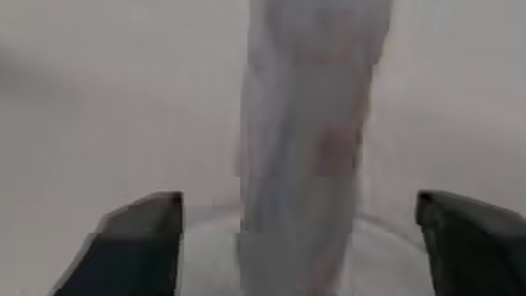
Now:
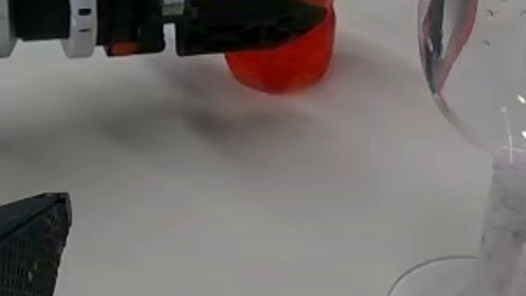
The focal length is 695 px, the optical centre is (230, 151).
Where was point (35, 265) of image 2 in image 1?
on the gripper
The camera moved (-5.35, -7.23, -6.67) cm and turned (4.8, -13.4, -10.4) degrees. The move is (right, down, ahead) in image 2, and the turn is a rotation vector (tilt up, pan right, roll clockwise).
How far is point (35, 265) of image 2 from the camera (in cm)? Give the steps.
In image 1: it moves with the camera, so can't triangulate
Estimated depth: about 8.8 cm
